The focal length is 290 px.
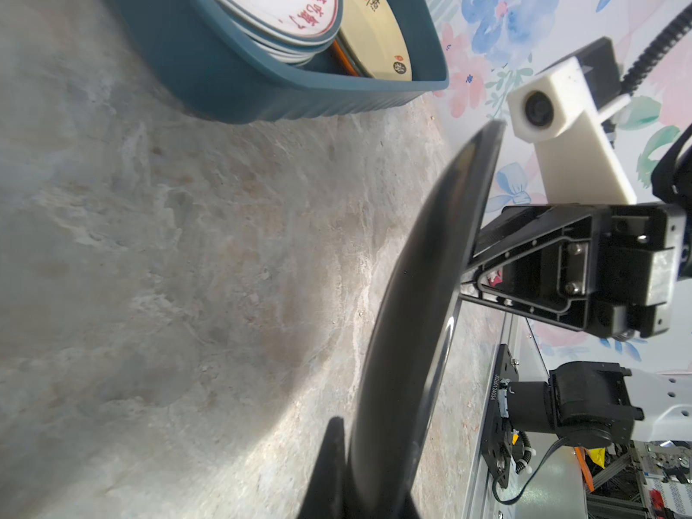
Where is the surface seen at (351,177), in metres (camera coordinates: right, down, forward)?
(0.006, -0.074, 0.283)

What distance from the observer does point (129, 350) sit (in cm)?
13.2

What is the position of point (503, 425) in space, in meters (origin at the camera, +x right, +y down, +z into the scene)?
(0.219, 0.215, 0.386)

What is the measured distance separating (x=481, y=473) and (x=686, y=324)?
52.2 cm

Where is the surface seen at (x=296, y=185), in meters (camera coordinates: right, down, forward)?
(-0.037, -0.053, 0.226)

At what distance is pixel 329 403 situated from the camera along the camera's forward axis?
0.657 ft

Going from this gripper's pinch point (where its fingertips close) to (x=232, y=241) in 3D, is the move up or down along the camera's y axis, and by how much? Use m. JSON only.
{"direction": "up", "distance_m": 0.062}

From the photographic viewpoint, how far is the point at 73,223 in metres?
0.129

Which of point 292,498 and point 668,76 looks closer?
point 292,498

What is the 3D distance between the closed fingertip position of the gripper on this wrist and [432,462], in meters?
0.229

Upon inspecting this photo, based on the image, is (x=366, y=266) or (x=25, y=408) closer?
(x=25, y=408)

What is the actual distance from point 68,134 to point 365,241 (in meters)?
0.200

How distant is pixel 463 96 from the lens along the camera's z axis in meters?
0.556

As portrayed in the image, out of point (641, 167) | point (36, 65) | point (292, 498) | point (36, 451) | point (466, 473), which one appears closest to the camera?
point (36, 451)

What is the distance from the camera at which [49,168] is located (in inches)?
5.06

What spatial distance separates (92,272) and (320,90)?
13.1 cm

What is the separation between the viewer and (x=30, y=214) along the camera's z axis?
0.398 ft

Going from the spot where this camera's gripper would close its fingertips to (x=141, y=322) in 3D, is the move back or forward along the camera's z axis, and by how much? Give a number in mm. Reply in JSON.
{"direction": "forward", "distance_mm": 43}

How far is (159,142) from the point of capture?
16.2 centimetres

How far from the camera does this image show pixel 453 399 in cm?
32.5

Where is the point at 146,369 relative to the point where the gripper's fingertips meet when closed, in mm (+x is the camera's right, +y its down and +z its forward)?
(-94, -6, 40)

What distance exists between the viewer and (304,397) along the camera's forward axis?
0.613ft

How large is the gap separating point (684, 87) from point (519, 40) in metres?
0.245

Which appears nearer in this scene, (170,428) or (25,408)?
(25,408)

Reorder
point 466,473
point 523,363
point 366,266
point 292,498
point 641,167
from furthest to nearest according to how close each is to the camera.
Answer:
1. point 523,363
2. point 641,167
3. point 466,473
4. point 366,266
5. point 292,498

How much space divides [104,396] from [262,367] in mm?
70

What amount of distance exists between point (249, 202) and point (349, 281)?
0.322ft
